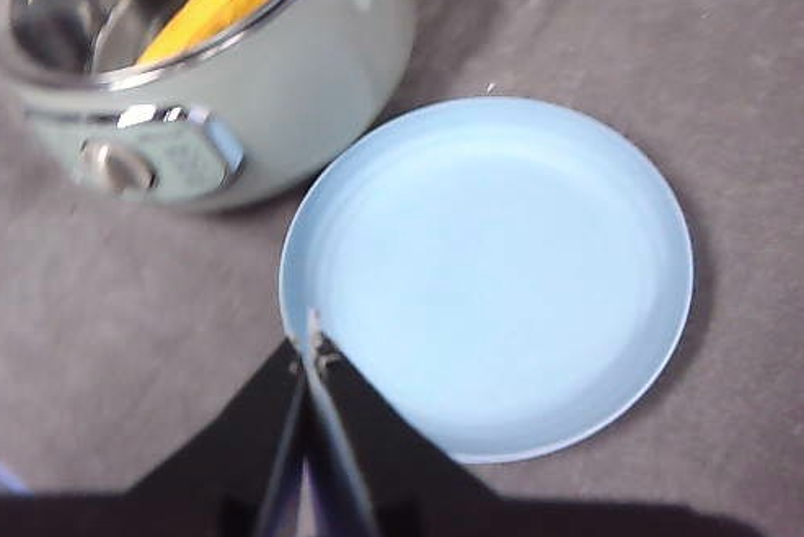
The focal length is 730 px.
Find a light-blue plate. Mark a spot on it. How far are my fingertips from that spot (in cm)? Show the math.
Where the fingertips would meet: at (307, 353), depth ≈ 13.4 cm
Light-blue plate: at (488, 253), depth ≈ 38.6 cm
Forward = object depth - fingertip depth = 38.6 - 13.4 = 25.2 cm
Right of the fingertips ≈ 9.4 cm
Down from the fingertips ≈ -0.4 cm
Total distance = sqrt(forward^2 + right^2 + down^2) = sqrt(25.2^2 + 9.4^2 + (-0.4)^2) = 26.9 cm
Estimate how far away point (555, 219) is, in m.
0.384
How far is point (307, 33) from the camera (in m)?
0.359
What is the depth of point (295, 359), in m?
0.117
